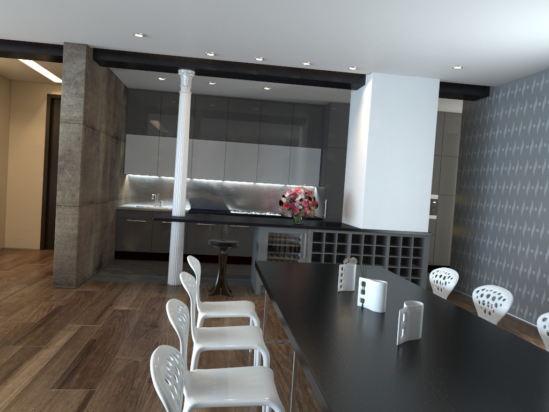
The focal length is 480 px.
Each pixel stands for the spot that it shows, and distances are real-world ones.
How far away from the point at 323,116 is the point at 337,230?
329cm

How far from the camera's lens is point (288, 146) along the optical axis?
8842mm

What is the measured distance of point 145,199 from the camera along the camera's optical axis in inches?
352

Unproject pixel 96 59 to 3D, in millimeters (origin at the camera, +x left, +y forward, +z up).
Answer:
(2278, 6094, 1873)

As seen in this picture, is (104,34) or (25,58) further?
(25,58)

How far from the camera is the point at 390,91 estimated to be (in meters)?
6.28

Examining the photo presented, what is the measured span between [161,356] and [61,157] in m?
4.87

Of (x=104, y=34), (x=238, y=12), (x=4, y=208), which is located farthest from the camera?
(x=4, y=208)

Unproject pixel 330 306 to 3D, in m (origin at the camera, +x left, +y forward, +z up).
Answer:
(-0.34, 2.85, -0.60)

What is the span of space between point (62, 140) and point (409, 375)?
5.24 metres

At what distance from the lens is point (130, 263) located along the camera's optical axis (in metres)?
7.84

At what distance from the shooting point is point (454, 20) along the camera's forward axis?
4229mm

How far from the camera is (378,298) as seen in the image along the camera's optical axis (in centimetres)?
277

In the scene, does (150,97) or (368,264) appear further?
(150,97)

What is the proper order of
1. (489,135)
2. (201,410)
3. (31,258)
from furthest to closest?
(31,258), (489,135), (201,410)

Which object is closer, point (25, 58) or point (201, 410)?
point (201, 410)

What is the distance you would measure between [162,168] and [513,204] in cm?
571

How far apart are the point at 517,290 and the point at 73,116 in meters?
5.86

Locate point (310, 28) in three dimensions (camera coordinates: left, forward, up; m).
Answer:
(-0.36, 4.67, 1.75)

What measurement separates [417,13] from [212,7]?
182 centimetres

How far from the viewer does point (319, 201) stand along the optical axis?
8873 millimetres

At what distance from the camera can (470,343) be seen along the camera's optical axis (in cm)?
229

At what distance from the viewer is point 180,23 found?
480 centimetres
